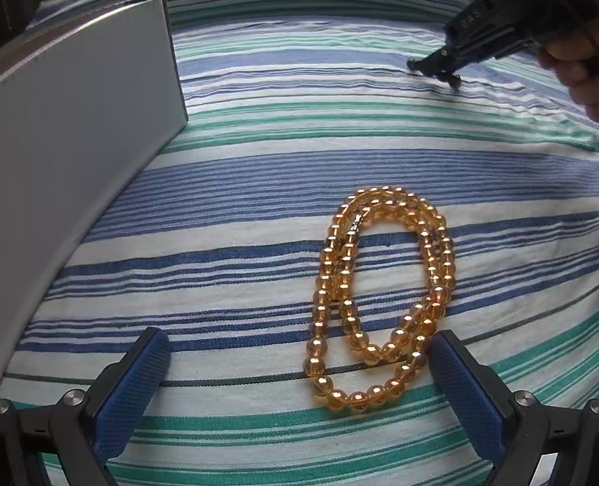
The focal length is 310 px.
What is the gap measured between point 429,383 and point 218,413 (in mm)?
77

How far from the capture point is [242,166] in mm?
168

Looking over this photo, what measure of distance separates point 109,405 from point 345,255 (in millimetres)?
104

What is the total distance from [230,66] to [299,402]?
11.53 inches

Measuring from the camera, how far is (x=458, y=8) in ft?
1.349

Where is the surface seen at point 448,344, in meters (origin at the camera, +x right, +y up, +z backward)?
(0.052, -0.035, -0.093)

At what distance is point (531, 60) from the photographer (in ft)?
1.344

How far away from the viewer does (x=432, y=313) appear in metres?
0.113

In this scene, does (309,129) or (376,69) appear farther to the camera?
(376,69)

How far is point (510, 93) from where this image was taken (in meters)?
0.264

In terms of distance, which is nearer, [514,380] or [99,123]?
[514,380]

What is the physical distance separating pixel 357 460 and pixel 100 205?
171 millimetres

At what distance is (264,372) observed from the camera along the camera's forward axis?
0.103 m

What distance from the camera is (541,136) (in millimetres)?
211

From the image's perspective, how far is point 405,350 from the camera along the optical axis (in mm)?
107

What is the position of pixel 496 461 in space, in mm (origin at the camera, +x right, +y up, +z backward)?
(48, -52, -48)

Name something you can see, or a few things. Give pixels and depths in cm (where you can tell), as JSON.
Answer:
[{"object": "large white box panel", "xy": [29, 195]}, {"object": "striped bedsheet", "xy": [252, 225], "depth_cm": 14.2}, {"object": "amber bead necklace", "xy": [381, 300]}]

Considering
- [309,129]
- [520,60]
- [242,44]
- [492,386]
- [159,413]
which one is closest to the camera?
[492,386]
